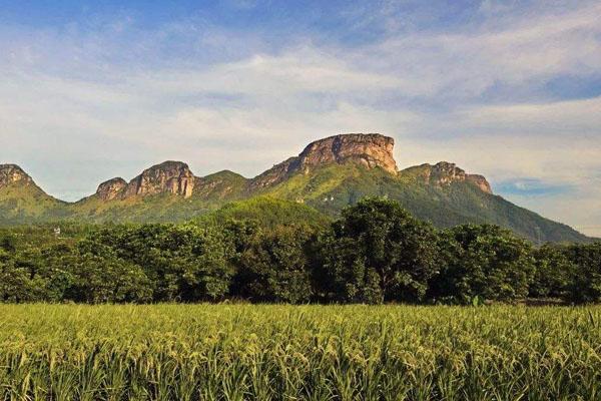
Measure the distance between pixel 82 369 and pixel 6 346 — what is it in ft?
5.20

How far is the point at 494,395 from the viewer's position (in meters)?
6.65

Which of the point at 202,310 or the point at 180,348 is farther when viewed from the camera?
the point at 202,310

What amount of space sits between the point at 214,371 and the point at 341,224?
29543 mm

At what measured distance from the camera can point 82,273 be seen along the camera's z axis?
35562 mm

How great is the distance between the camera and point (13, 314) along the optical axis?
58.4 ft

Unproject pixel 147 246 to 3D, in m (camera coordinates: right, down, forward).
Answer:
(-15.44, 4.61, 45.06)

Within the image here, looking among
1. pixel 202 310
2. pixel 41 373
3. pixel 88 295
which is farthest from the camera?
pixel 88 295

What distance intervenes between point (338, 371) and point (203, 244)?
35457 millimetres

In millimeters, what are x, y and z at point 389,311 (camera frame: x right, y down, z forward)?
(3272, 4085, 16453)

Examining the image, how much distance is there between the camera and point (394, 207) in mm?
34469

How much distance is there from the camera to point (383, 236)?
109ft

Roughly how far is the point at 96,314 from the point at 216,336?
9706 mm

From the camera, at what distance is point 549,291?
45406 millimetres

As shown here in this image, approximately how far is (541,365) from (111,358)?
6.99 metres

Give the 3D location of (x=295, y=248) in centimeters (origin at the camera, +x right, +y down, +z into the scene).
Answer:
(-39, 407, 3816)

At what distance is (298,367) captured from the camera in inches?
274

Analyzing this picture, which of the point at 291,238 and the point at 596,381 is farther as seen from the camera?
the point at 291,238

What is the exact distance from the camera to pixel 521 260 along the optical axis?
116 feet

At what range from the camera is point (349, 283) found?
3238 centimetres

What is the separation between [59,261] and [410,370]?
42.4 metres

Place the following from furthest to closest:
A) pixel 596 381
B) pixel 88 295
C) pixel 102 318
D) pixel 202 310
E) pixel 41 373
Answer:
pixel 88 295
pixel 202 310
pixel 102 318
pixel 41 373
pixel 596 381

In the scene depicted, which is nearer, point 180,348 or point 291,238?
point 180,348
